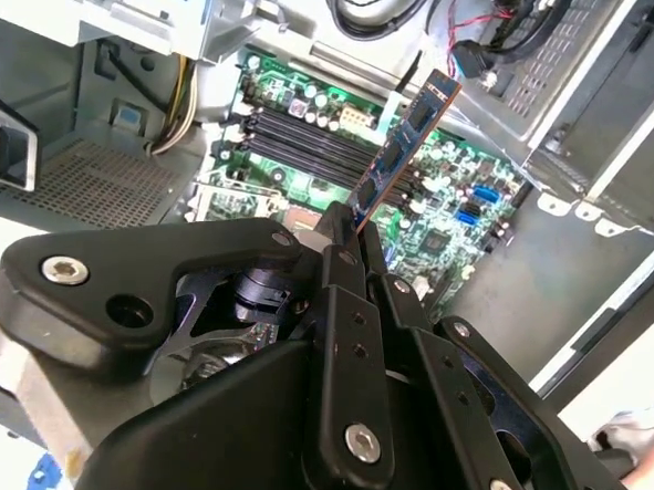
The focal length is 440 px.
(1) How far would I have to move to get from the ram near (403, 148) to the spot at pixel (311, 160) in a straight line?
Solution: Estimated: 197 millimetres.
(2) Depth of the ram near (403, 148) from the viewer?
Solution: Roughly 147 millimetres from the viewpoint.
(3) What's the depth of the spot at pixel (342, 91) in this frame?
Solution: Maybe 316 millimetres.
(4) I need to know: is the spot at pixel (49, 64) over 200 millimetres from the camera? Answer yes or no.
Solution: yes
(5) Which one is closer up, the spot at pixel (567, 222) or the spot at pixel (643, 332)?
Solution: The spot at pixel (643, 332) is in front.
